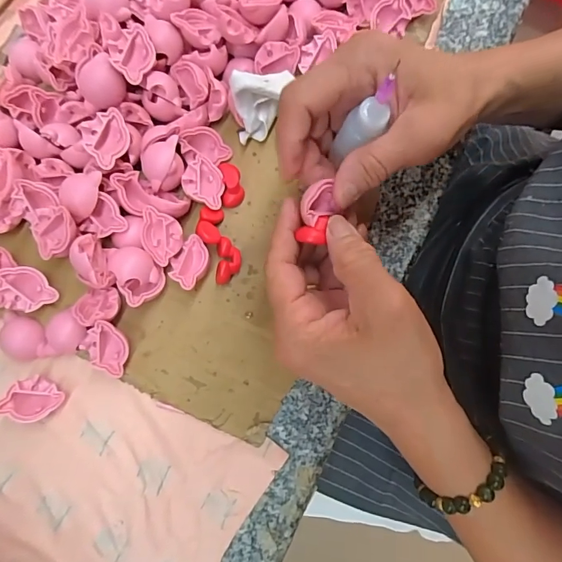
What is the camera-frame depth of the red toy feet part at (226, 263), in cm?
28.1
